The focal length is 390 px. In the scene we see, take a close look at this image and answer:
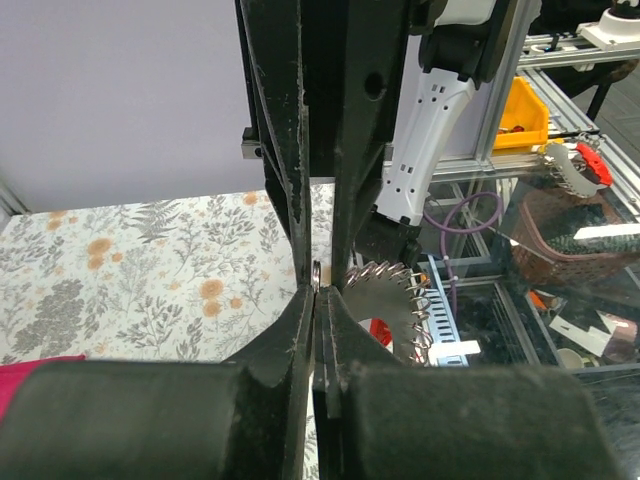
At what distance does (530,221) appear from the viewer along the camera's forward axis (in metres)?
0.707

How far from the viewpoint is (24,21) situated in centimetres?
60.7

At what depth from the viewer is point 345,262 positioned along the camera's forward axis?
15.2cm

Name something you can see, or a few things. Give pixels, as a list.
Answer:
- keyring (382,292)

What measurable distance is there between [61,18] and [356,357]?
2.534 feet

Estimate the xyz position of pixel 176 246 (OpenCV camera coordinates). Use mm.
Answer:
(-272, 2, 724)

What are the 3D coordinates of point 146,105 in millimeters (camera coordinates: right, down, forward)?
(-328, -261, 719)

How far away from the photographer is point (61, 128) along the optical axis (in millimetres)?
738

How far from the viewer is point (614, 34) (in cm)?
110.1

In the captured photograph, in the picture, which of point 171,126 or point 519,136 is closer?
point 171,126

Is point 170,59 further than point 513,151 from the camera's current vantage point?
No

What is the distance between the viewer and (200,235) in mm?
740

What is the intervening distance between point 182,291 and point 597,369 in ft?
2.059

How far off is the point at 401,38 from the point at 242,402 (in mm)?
145

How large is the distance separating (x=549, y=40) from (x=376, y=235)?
1098 mm

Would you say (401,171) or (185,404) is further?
(401,171)

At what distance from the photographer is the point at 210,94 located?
2.339 feet

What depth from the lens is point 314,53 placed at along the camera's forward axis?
151 millimetres
